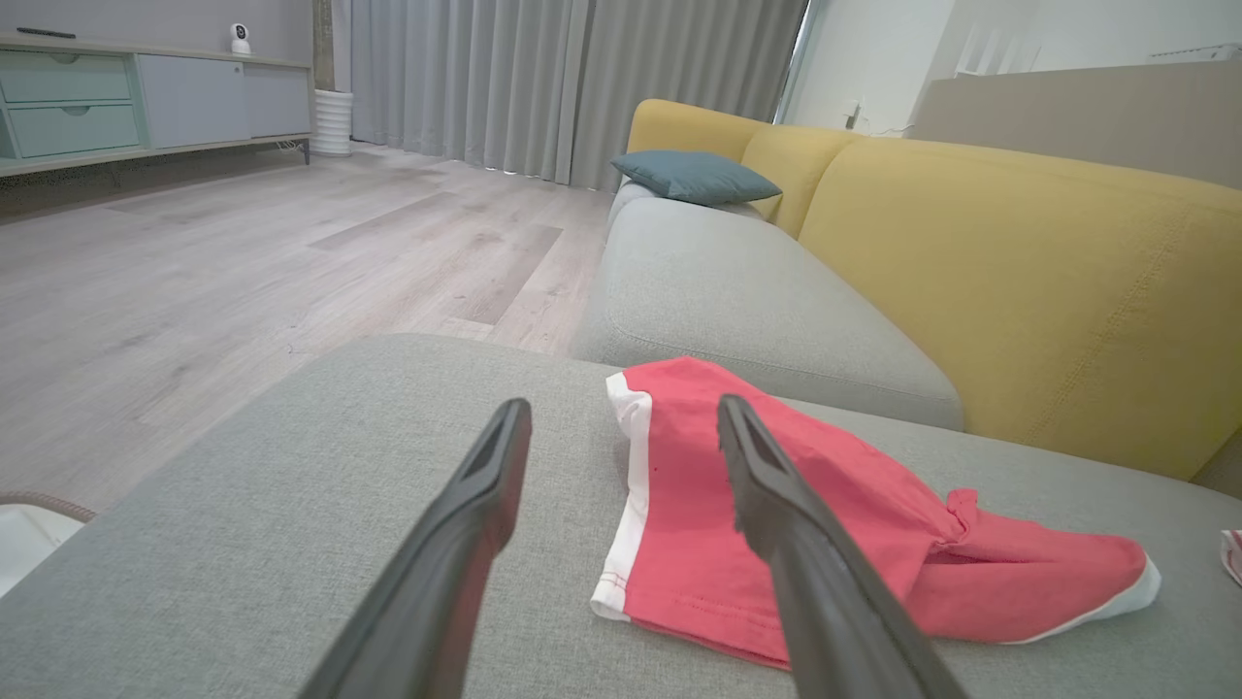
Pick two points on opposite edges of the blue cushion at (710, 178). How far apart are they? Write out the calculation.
Physical span ≈ 57.4 cm
Opposite edges: (620, 170), (776, 185)
Span in the image = √((776 − 620)² + (185 − 170)²) = 157 px
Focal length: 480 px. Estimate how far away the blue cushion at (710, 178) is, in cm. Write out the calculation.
Depth = focal length × physical span ÷ span in the image = 480 × 57.4 ÷ 157 = 175.5 cm
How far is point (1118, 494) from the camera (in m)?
0.427
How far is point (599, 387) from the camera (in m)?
0.424
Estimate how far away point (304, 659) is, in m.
0.191
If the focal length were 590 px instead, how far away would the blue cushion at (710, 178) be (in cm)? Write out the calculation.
Depth = focal length × physical span ÷ span in the image = 590 × 57.4 ÷ 157 = 215.7 cm
